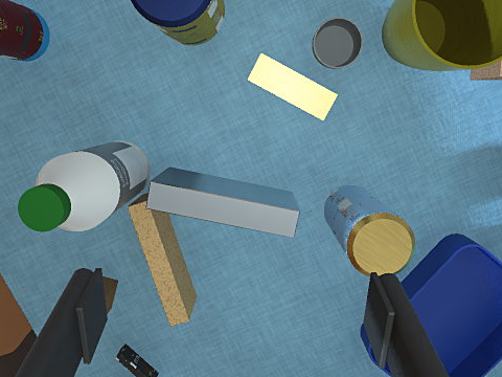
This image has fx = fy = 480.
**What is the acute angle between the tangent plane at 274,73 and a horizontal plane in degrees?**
0

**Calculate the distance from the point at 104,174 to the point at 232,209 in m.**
0.110

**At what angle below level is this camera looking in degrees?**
80

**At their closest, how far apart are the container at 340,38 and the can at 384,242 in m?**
0.116

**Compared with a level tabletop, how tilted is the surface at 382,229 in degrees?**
0

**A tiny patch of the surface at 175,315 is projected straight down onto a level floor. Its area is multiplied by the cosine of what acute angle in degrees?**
0

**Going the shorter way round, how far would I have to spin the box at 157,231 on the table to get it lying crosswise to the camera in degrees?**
73

